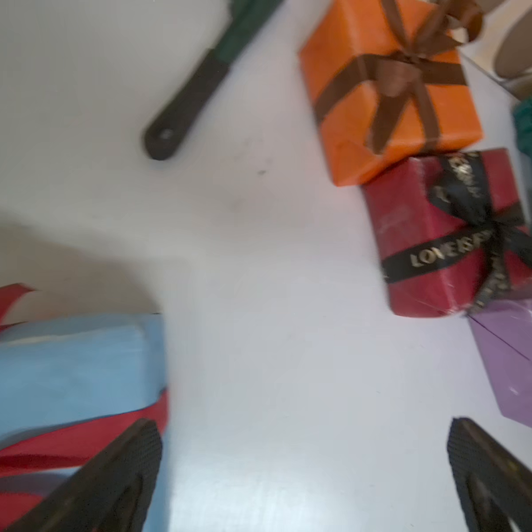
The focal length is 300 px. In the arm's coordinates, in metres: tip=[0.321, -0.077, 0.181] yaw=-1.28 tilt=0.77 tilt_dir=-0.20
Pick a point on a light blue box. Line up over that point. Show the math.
Light blue box: pixel (64, 369)
Where the gripper would land: (220, 368)
Gap right in the image ≈ -0.087 m
Gap up in the image ≈ 0.013 m
Image right, in the arm's axes = (cos(yaw), sin(yaw)) = (cos(-1.28), sin(-1.28)) = (0.287, -0.958)
Image up, in the arm's axes = (-sin(yaw), cos(yaw)) = (0.958, 0.287)
Move = gap right * image right + gap up * image up = -0.087 * (0.287, -0.958) + 0.013 * (0.958, 0.287) = (-0.013, 0.087) m
New position = tip + move = (0.321, -0.077) + (-0.013, 0.087) = (0.308, 0.010) m
Length of the move = sqrt((-0.013)^2 + 0.087^2) = 0.088 m
Lined up already (within 0.02 m)? 0.088 >= 0.02, so no
